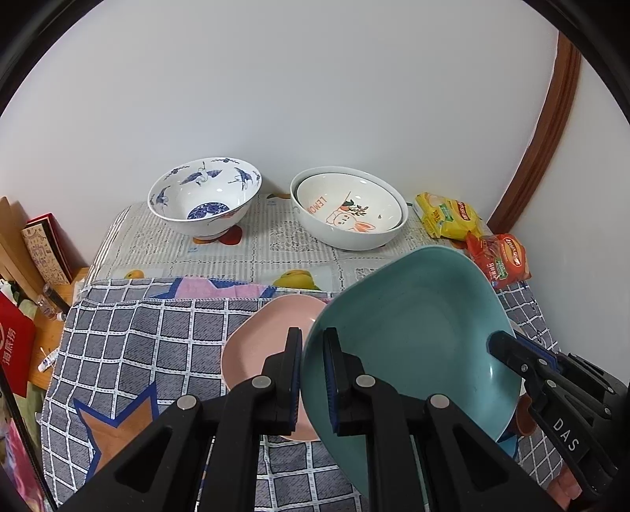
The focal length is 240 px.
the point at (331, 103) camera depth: 34 cm
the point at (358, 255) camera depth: 38 cm
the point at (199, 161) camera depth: 37 cm
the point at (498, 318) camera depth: 13 cm
